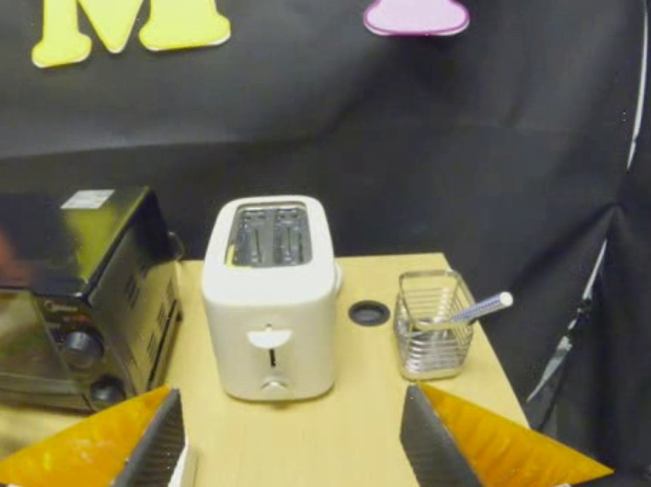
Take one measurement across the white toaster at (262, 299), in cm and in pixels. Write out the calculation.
Real size ≈ 11.3 cm
Opposite edges: (202, 299), (338, 299)
Size in pixels = 338 - 202 = 136 px
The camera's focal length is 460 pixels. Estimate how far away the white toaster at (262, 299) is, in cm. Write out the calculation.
Distance from the camera = focal length × real size / size in pixels = 460 × 11.3 / 136 = 38.2 cm
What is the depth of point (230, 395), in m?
0.43
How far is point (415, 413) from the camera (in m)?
0.13
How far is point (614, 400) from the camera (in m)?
0.66
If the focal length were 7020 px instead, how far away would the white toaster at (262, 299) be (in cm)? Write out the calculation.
Distance from the camera = focal length × real size / size in pixels = 7020 × 11.3 / 136 = 583.3 cm
